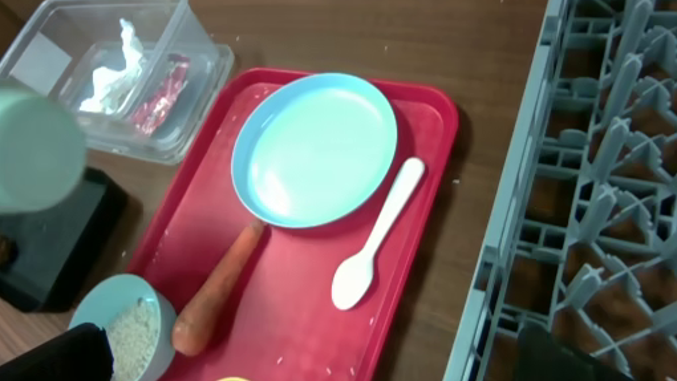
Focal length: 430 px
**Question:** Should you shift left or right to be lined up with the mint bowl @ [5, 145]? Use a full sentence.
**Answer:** To grasp the mint bowl, the jaws have to slide left.

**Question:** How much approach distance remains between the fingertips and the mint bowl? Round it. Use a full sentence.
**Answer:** The gripper's remaining advance to be level with the mint bowl is 0.24 m.

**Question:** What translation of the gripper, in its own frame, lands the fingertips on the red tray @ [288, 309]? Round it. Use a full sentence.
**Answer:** In the gripper's own frame, the offset from the fingertips to the red tray @ [288, 309] is 0.02 m left, 0.20 m down and 0.25 m forward.

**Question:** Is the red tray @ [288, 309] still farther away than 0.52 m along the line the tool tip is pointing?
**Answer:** No

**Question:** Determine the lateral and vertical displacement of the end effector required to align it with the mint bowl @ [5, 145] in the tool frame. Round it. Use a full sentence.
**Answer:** The in-plane displacement from the gripper axis to the mint bowl @ [5, 145] amounts to 0.23 m left and 0.03 m down.

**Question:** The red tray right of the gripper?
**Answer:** No

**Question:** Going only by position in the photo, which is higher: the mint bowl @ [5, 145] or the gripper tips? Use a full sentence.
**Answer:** The mint bowl @ [5, 145] is higher in the photo.

